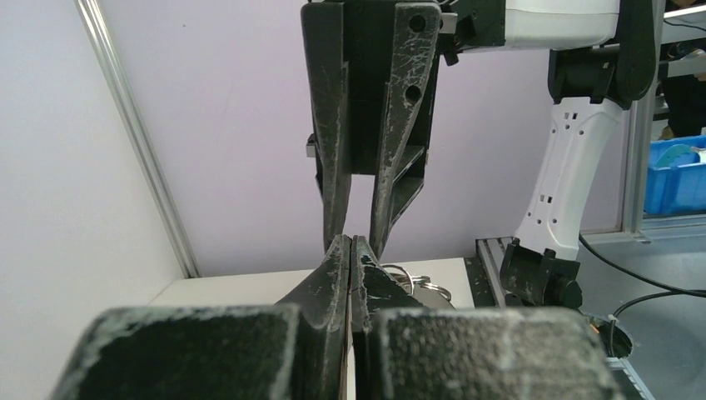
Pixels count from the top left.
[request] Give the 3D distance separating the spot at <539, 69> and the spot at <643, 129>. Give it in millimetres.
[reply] 217
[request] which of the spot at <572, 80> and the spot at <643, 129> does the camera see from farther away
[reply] spot at <643, 129>
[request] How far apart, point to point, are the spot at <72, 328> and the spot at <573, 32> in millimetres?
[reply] 869
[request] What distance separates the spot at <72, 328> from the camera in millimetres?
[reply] 635
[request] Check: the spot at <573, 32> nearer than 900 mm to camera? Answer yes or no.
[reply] yes
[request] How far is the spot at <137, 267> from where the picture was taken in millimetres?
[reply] 788
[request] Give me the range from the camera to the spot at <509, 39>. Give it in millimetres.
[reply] 312
